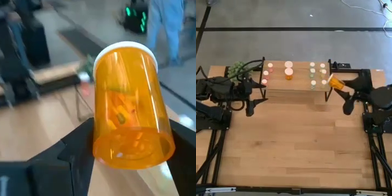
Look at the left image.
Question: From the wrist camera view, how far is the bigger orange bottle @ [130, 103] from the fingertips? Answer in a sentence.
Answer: The bigger orange bottle @ [130, 103] sits 0.025 m from the gripper's fingertips.

